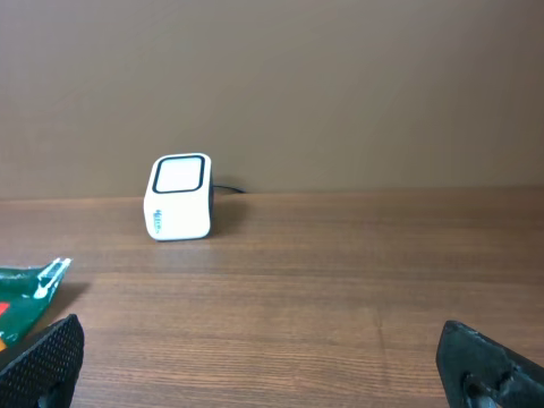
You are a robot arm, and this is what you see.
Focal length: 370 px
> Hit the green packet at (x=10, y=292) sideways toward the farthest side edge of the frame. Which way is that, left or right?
Right.
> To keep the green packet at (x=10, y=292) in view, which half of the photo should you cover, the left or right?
Right.
